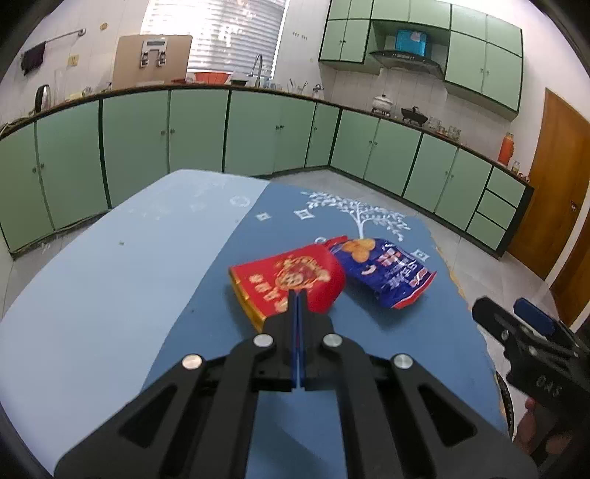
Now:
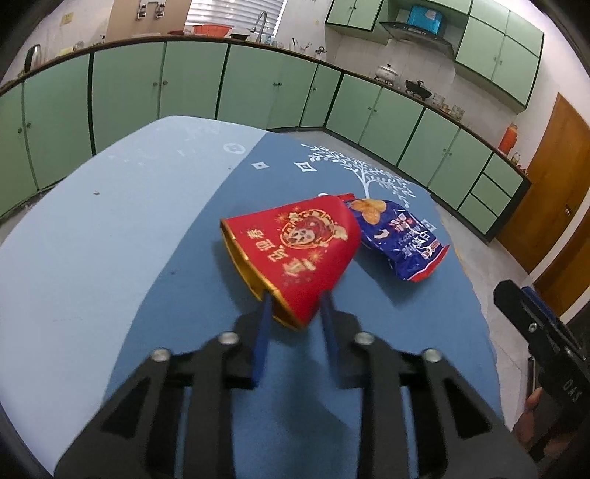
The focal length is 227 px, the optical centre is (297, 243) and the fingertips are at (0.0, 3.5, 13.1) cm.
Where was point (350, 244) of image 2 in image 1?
[334, 283]
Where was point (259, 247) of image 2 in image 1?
[258, 289]
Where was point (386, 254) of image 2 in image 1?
[372, 287]
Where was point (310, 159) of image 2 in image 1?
[308, 206]
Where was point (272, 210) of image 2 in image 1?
[271, 259]
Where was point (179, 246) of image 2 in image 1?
[198, 289]
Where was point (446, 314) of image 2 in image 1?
[435, 334]
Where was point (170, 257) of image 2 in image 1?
[190, 298]
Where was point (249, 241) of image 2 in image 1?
[250, 284]
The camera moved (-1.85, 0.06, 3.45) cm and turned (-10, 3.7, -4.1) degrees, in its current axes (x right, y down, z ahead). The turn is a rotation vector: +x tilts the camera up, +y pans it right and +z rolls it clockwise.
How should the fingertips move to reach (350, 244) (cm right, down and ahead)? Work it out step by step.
Same point in image 1: (334, 283)
Lens distortion: small
Corrected for the turn = (334, 283) rotated by (10, -3.7, 4.1) degrees = (317, 245)
Disparity in x = 317 - 350 = -33 px
Pixels from centre = 317 - 297 = 20 px
Depth = (focal length * move right - pixels from centre * move ahead) / disparity = (227 * (-1.85) - 20 * 3.45) / (-33) = (-419.95 - 69) / (-33) = -488.95 / (-33) = 14.8 cm
Right of the camera = (x - centre x) * depth / focal length = (350 - 297) * 14.8 / 227 = 3.5 cm
Down from the camera = (y - centre y) * depth / focal length = (244 - 243) * 14.8 / 227 = 0.1 cm
From the fingertips = (right, down, depth) - fingertips = (3.5, 0.1, 14.8) - (0.0, 3.5, 13.1) = (3.5, -3.4, 1.7) cm
Is that point where the fingertips would close? no
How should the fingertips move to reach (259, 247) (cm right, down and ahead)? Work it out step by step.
Same point in image 1: (258, 289)
Lens distortion: small
Corrected for the turn = (258, 289) rotated by (10, -3.7, 4.1) degrees = (242, 246)
Disparity in x = 242 - 259 = -17 px
Pixels from centre = 242 - 297 = -55 px
Depth = (focal length * move right - pixels from centre * move ahead) / disparity = (227 * (-1.85) - (-55) * 3.45) / (-17) = (-419.95 - (-189.75)) / (-17) = -230.2 / (-17) = 13.5 cm
Right of the camera = (x - centre x) * depth / focal length = (259 - 297) * 13.5 / 227 = -2.3 cm
Down from the camera = (y - centre y) * depth / focal length = (247 - 243) * 13.5 / 227 = 0.2 cm
From the fingertips = (right, down, depth) - fingertips = (-2.3, 0.2, 13.5) - (0.0, 3.5, 13.1) = (-2.3, -3.3, 0.4) cm
Is that point where the fingertips would close? no
